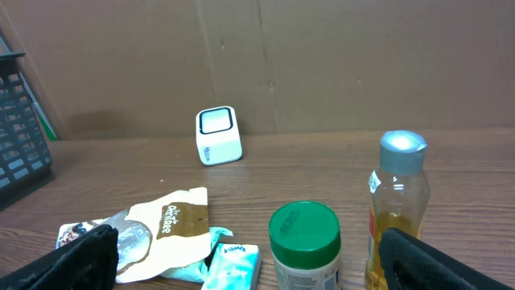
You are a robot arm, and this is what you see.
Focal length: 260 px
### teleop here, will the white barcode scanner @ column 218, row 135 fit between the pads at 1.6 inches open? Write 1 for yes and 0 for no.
0

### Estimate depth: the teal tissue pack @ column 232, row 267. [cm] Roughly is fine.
28 centimetres.

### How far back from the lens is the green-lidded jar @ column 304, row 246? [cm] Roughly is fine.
22 centimetres.

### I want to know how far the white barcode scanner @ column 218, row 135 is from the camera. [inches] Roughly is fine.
21 inches.

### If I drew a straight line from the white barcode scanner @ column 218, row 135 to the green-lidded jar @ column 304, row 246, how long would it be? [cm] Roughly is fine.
36 centimetres.

